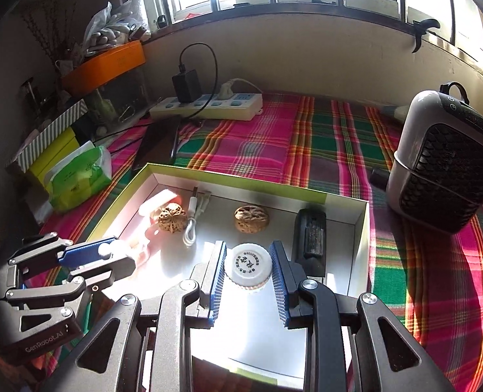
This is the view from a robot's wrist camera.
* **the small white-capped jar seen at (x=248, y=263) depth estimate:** 4 in.
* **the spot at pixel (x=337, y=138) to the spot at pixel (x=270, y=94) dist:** 8 in.
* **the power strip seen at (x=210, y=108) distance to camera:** 13 in.
